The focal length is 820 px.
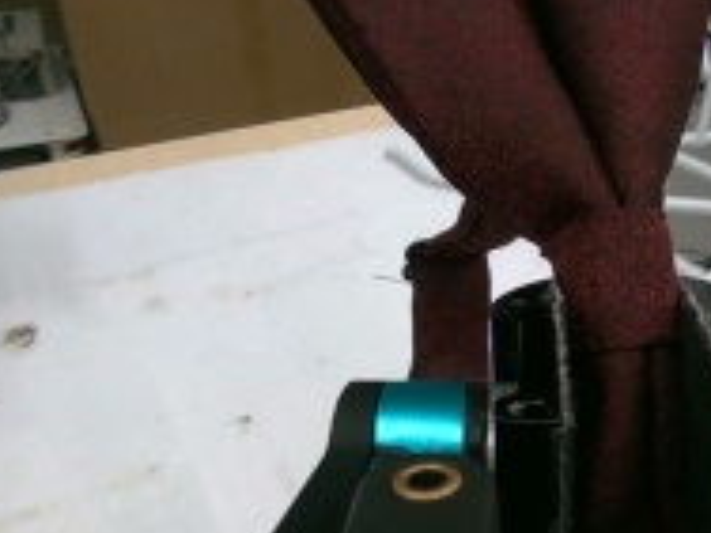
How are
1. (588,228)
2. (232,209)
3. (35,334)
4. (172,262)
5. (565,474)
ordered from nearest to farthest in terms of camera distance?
1. (565,474)
2. (588,228)
3. (35,334)
4. (172,262)
5. (232,209)

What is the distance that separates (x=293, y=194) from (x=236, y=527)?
316 mm

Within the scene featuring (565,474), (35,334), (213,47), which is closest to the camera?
(565,474)

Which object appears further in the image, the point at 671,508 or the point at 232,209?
the point at 232,209

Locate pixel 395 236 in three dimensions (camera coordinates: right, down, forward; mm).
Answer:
(30, -21, 590)

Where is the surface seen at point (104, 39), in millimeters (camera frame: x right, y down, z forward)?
(-541, -502, 2025)

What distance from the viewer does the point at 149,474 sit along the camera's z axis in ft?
1.36

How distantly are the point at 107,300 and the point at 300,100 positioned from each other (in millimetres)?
1814

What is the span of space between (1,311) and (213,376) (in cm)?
15.0

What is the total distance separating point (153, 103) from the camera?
2136 millimetres

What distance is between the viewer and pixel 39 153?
1970 millimetres

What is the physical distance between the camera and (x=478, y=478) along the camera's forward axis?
0.07 metres

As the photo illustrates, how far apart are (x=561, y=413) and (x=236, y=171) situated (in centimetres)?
62.2

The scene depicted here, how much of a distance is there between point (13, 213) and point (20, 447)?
250mm

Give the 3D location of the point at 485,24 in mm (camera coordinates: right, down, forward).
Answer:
(15, -28, 94)

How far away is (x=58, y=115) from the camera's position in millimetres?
2049

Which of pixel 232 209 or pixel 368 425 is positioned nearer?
pixel 368 425

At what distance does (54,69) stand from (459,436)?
7.421ft

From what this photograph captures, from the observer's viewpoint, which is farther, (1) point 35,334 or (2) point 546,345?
(1) point 35,334

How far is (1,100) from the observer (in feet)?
6.86

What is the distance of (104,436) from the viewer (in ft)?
1.44

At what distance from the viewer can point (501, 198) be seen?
0.329 feet

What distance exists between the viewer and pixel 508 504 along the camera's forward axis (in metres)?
0.08
